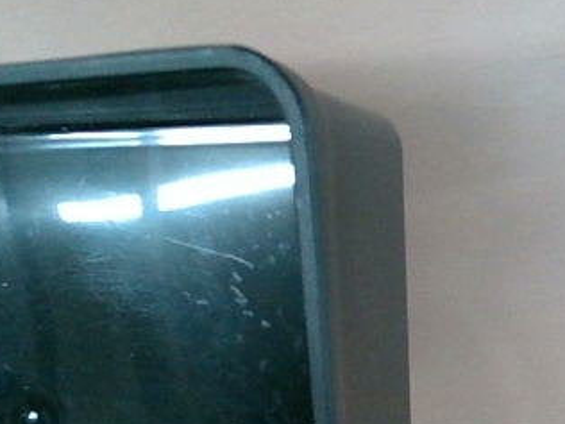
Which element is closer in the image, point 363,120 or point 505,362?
point 363,120

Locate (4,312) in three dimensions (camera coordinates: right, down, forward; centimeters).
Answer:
(-10.2, 3.8, 27.3)

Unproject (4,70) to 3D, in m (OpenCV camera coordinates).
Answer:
(-0.051, -0.026, 0.144)

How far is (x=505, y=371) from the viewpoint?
1.084 feet

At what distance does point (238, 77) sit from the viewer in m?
0.139

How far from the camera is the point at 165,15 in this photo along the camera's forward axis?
34.5 cm

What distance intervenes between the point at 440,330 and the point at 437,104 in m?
0.109

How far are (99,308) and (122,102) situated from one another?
9.5cm

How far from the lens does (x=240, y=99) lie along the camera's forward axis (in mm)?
181

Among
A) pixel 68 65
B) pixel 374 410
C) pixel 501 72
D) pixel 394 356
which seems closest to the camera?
pixel 68 65

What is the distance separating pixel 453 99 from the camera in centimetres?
31.6

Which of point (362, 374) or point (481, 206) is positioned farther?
point (481, 206)

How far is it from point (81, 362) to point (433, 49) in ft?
0.650

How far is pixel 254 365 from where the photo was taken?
23.6 centimetres

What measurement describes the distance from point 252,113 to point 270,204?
0.029 meters

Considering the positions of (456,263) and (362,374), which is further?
(456,263)

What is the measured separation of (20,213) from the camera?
259 millimetres

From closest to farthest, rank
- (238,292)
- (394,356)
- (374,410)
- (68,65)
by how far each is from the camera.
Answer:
1. (68,65)
2. (374,410)
3. (394,356)
4. (238,292)

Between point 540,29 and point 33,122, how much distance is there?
0.682 feet

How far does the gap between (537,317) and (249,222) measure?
171mm

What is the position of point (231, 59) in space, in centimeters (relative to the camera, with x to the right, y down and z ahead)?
(-0.8, -2.5, 12.4)

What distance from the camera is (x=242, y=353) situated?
0.237 m

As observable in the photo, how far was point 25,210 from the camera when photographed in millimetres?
258
